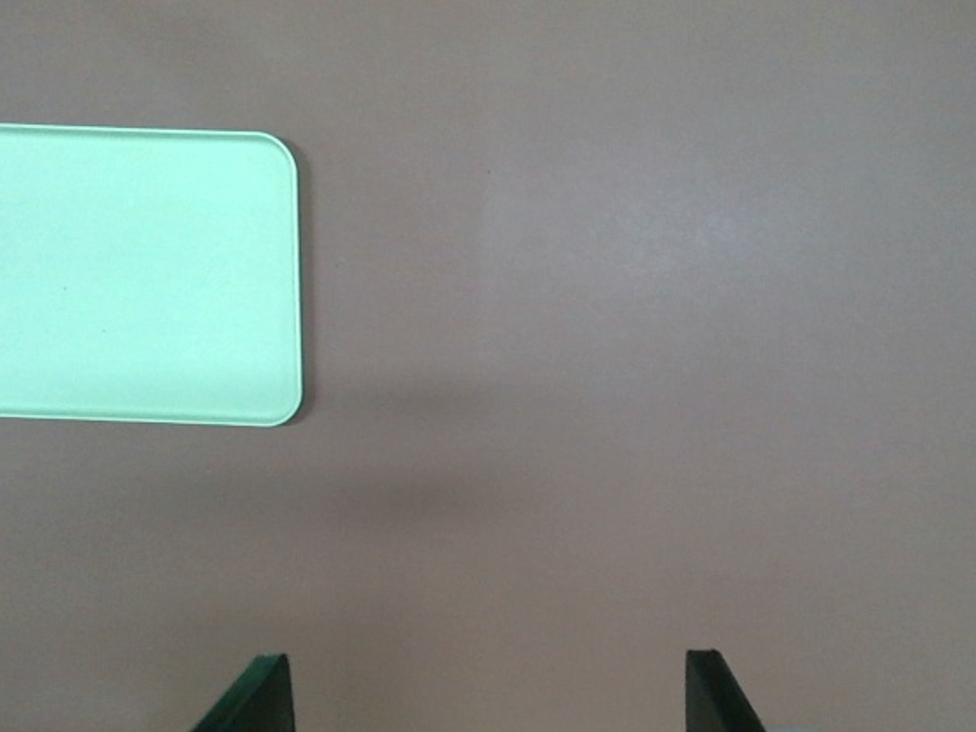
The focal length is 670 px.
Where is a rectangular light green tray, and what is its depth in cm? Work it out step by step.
Pixel: (139, 250)
Edge pixels: (138, 130), (138, 419)
Apparent size = 419 − 130 = 289 px
Real size ≈ 26.5 cm
Distance = focal length × real size ÷ apparent size = 670 × 26.5 ÷ 289 = 61.4 cm
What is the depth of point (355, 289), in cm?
62.1
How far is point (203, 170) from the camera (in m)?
0.601
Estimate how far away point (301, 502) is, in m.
0.659
